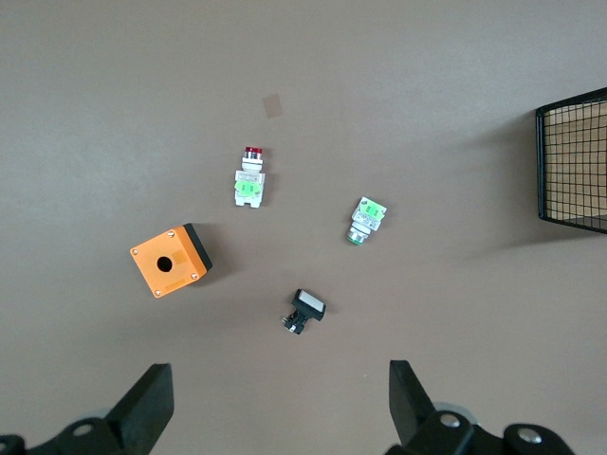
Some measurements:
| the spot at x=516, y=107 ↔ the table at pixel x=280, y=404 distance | 0.575 m |
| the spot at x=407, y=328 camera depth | 0.570 m |
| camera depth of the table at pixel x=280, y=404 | 0.600 m |
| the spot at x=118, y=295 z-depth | 0.577 m |
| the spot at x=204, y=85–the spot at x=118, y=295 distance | 0.348 m |
